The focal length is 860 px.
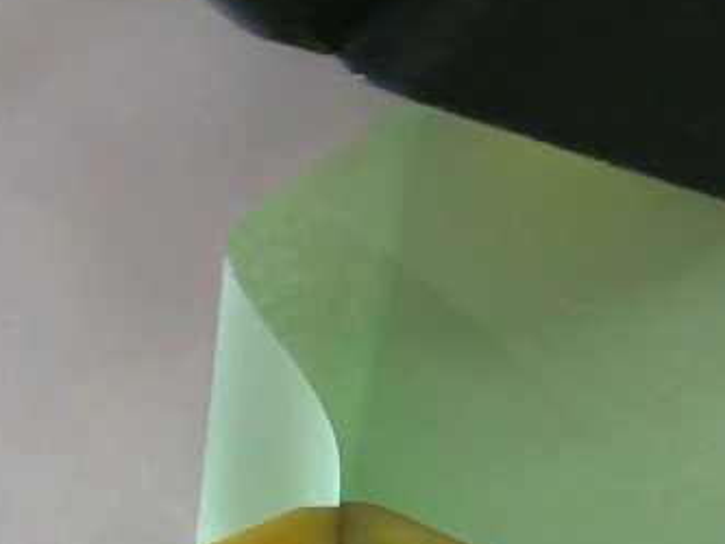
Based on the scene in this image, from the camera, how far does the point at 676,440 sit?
11.4 cm

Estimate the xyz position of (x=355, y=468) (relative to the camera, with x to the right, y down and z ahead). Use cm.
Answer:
(-0.1, 3.0, 13.2)

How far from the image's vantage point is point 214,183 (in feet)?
0.509

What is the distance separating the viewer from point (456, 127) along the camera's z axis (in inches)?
5.40

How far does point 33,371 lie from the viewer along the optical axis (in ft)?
0.536

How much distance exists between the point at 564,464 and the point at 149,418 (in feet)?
0.236

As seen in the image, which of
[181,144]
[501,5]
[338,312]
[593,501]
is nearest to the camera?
[501,5]

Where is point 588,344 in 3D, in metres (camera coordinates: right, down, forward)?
(0.031, 0.010, 0.121)

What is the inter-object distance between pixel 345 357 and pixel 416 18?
0.081 metres

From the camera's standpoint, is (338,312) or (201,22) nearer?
(338,312)

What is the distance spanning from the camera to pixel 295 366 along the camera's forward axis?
0.462ft

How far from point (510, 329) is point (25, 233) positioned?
10.3 cm

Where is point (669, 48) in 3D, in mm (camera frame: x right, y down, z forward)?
(24, -17, 67)

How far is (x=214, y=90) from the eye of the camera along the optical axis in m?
0.160

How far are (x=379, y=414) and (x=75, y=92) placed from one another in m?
0.097

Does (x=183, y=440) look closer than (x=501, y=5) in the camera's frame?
No

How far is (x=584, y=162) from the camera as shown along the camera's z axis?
0.127 metres

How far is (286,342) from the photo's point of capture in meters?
0.142

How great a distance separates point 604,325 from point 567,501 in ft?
0.081

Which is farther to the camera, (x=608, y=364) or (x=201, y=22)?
(x=201, y=22)

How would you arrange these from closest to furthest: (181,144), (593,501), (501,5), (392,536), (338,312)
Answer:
(501,5) < (392,536) < (593,501) < (338,312) < (181,144)

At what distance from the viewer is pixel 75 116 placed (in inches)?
6.86
